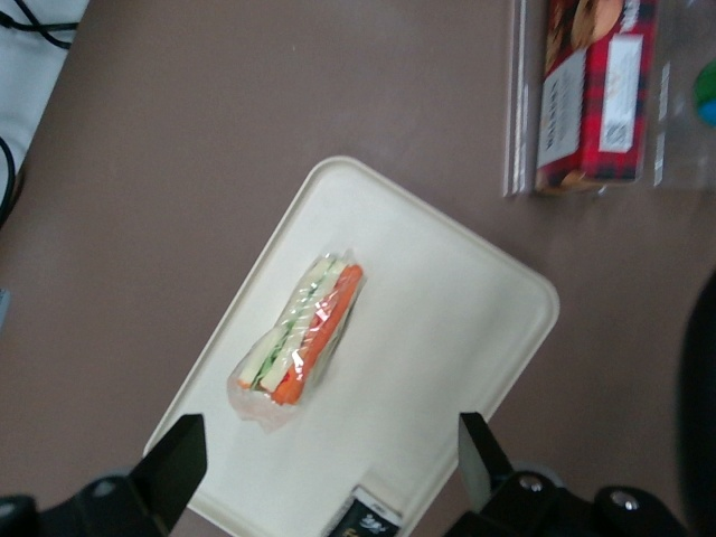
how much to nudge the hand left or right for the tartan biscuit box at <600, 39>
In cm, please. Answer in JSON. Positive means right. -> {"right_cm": 16.5}
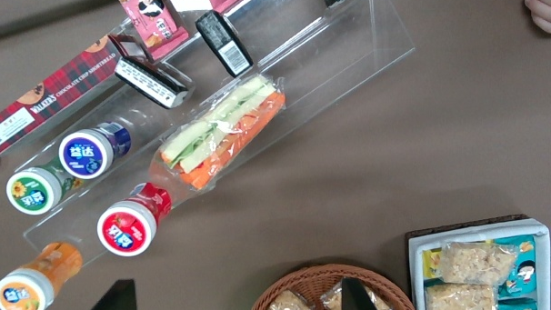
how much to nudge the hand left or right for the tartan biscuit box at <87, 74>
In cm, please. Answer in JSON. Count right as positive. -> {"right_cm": -20.6}
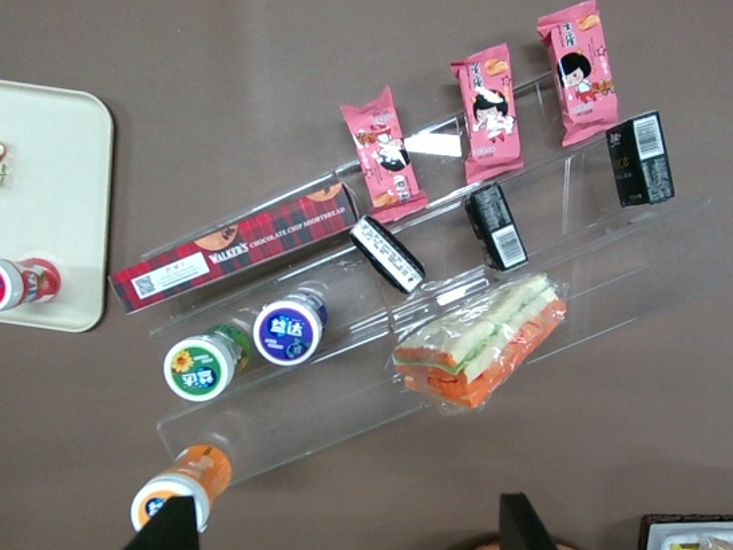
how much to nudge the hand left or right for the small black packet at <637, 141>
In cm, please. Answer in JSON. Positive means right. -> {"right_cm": 21.7}
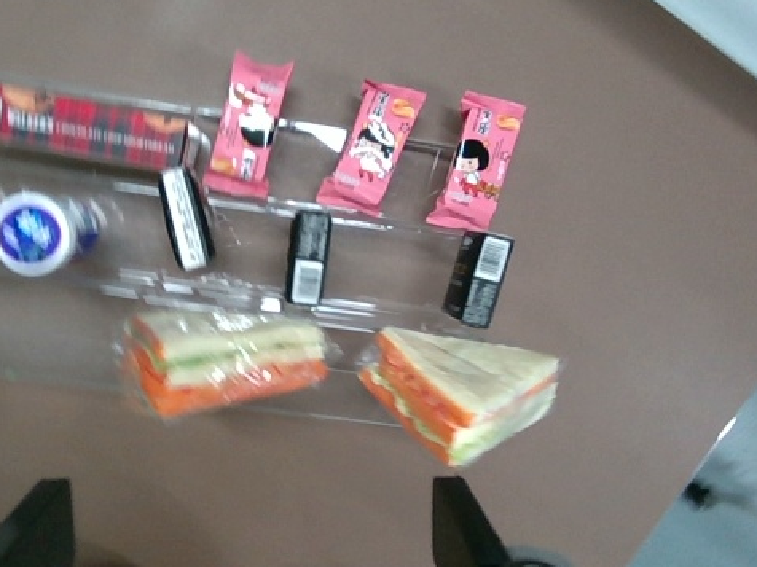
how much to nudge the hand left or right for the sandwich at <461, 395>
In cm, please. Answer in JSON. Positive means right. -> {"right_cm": 10.8}
